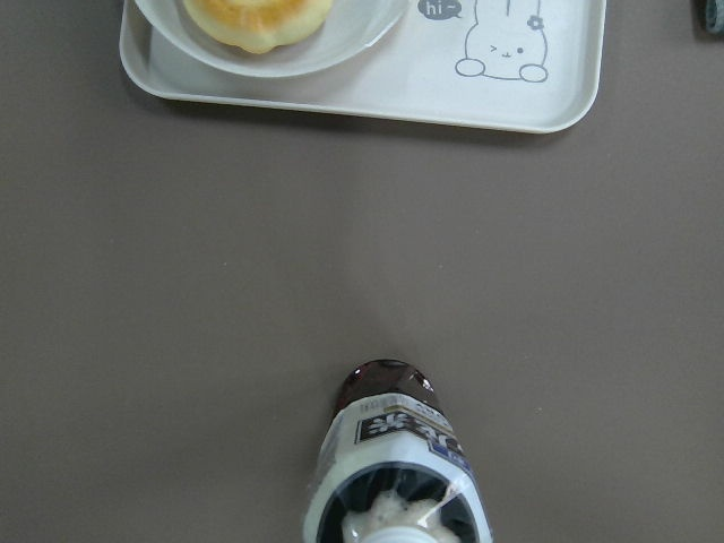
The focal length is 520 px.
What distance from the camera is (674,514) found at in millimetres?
333

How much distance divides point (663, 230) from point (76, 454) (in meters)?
0.410

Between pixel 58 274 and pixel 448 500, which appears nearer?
pixel 448 500

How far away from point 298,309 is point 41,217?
0.596ft

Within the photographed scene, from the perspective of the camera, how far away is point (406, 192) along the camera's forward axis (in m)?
0.342

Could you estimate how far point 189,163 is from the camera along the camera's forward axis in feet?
1.133

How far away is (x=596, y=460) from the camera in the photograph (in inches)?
13.19

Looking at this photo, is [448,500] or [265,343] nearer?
[448,500]

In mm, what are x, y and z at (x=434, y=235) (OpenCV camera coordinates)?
(47, -22, 341)

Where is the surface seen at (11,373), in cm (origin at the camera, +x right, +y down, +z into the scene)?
(-23.3, 6.9, 34.5)

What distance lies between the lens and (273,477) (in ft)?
1.113

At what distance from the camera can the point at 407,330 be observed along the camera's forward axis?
1.114 feet

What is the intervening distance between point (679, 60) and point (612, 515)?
29.8 centimetres

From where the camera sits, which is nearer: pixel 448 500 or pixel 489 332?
pixel 448 500

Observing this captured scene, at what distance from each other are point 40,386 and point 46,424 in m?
0.026

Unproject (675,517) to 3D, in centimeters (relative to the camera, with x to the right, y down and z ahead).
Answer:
(20.0, 15.9, 33.3)

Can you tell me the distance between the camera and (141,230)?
1.132 ft

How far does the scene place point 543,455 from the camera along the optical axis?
0.336m

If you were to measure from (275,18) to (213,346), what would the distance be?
208mm

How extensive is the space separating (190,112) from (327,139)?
0.093m

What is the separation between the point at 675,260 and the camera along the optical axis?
0.337 meters
